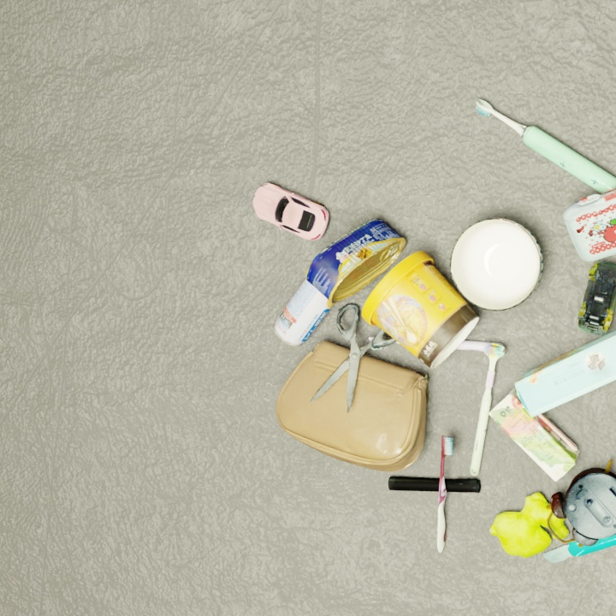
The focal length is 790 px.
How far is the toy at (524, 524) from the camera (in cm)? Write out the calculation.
Edges: (506, 553), (562, 518)
Actual size ~ 8.8 cm
Apparent size = sqrt((562 - 506)**2 + (553 - 518)**2) = 66 px
Depth = focal length * actual size / apparent size = 790 * 8.8 / 66 = 105.3 cm
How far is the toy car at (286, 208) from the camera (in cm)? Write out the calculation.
Edges: (254, 195), (327, 227)
Actual size ~ 11.3 cm
Apparent size = sqrt((327 - 254)**2 + (227 - 195)**2) = 80 px
Depth = focal length * actual size / apparent size = 790 * 11.3 / 80 = 111.6 cm
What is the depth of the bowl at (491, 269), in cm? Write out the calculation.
Edges: (450, 265), (542, 265)
Actual size ~ 11.8 cm
Apparent size = 542 - 450 = 92 px
Depth = focal length * actual size / apparent size = 790 * 11.8 / 92 = 101.3 cm
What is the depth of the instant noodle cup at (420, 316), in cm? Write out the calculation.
Edges: (384, 275), (457, 347)
Actual size ~ 13.2 cm
Apparent size = sqrt((457 - 384)**2 + (347 - 275)**2) = 103 px
Depth = focal length * actual size / apparent size = 790 * 13.2 / 103 = 101.2 cm
